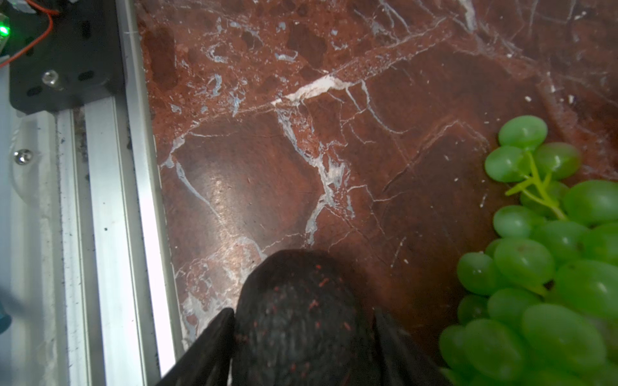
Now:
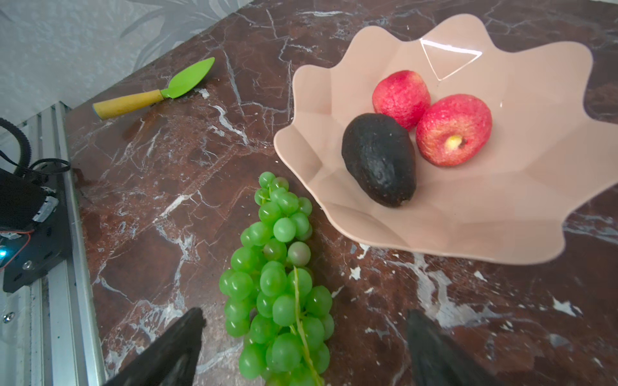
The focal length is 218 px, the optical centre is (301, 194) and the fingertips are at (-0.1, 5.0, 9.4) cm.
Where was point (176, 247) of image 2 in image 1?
[313, 174]
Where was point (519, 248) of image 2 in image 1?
out of view
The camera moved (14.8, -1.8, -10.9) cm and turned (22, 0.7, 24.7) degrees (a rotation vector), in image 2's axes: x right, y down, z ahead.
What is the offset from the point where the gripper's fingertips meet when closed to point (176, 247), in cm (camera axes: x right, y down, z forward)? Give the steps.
Same point in image 1: (313, 174)
Lens distortion: small
Corrected for the turn = (313, 174) rotated by (-22, -0.7, -24.7) degrees = (319, 254)
Parallax in x = 319 − 176 = 143 px
Pixels from centre = 319 − 301 = 18 px
Depth = (focal length × move right − pixels from centre × move ahead) / parallax = (218 × 14.8 − 18 × (-10.9)) / 143 = (3226.4 − (-196.2)) / 143 = 3422.6 / 143 = 23.9 cm
Right of the camera ≈ -13.6 cm
Down from the camera ≈ 5.5 cm
From the fingertips = (right, down, depth) − fingertips = (-13.6, 5.5, 23.9) − (-0.1, 5.0, 9.4) = (-13.5, 0.5, 14.5) cm
Between the fingers? no
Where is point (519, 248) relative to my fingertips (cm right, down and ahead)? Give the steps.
Same point in image 1: out of view, so can't triangulate
Depth by eye ≈ 12.1 cm
Right of the camera ≈ 12.2 cm
Down from the camera ≈ 2.8 cm
From the fingertips = (right, down, depth) − fingertips = (12.2, 2.8, 12.1) − (-0.1, 5.0, 9.4) = (12.3, -2.2, 2.7) cm
Between the fingers? no
